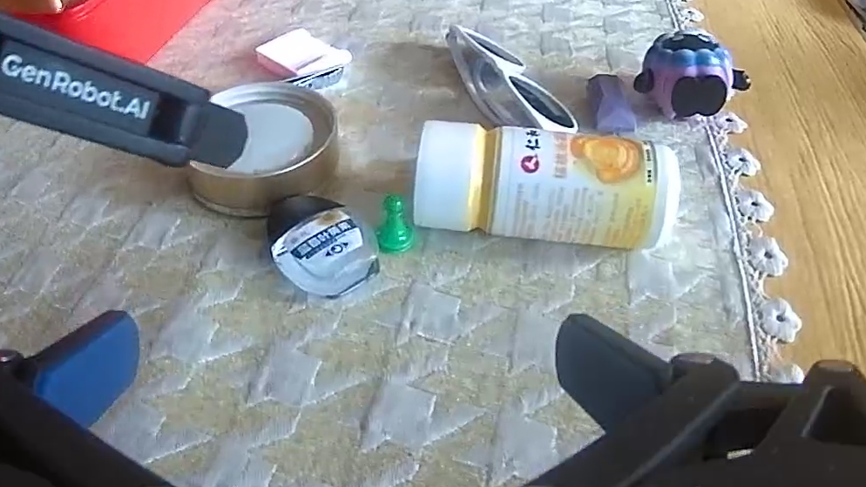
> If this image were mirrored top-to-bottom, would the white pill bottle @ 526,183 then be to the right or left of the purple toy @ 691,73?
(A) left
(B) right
A
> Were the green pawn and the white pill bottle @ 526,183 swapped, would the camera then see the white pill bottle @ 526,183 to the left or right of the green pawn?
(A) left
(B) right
A
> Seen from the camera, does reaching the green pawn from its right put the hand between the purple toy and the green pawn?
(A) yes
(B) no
A
